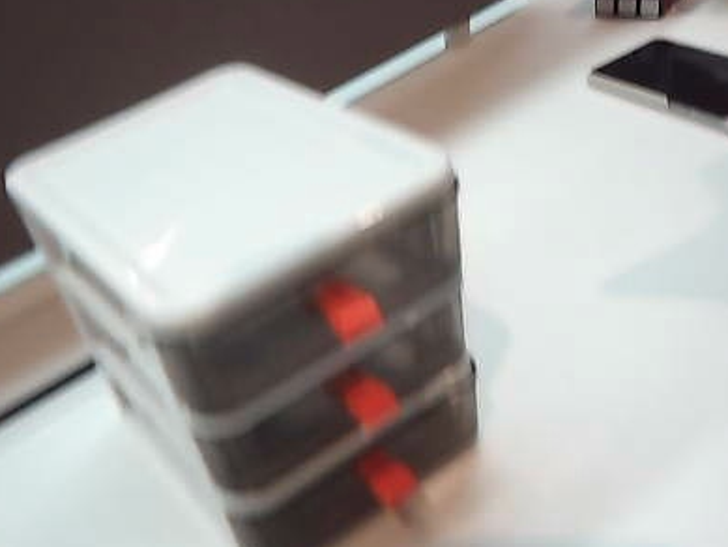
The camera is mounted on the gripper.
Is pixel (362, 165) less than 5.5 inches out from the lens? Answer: no
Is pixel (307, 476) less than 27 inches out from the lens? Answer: yes
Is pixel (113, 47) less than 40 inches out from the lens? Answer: yes
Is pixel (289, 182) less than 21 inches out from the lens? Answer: yes
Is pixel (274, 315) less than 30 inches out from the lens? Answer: yes
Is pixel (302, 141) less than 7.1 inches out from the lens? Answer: no
